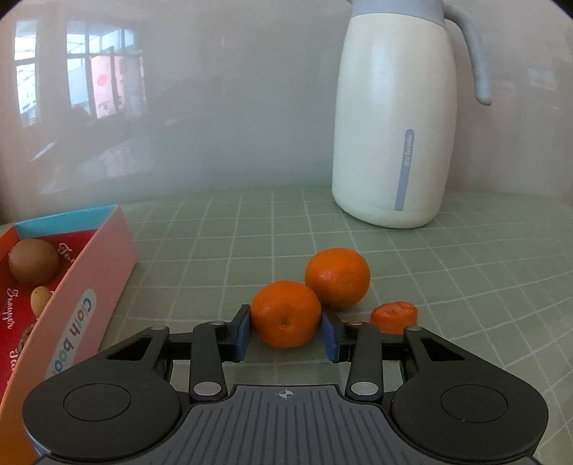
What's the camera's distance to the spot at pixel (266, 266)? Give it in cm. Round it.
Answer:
The spot at pixel (266, 266) sits about 22 cm away.
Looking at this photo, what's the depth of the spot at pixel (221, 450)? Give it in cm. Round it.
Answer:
It's 4 cm away.
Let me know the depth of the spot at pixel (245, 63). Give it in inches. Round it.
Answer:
I'd estimate 11 in.
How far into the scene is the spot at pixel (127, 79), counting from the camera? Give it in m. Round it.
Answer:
The spot at pixel (127, 79) sits about 0.26 m away.
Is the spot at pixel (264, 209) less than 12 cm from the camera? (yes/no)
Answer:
No.
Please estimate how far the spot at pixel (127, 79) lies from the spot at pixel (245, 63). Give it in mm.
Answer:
Around 165 mm, point to point.
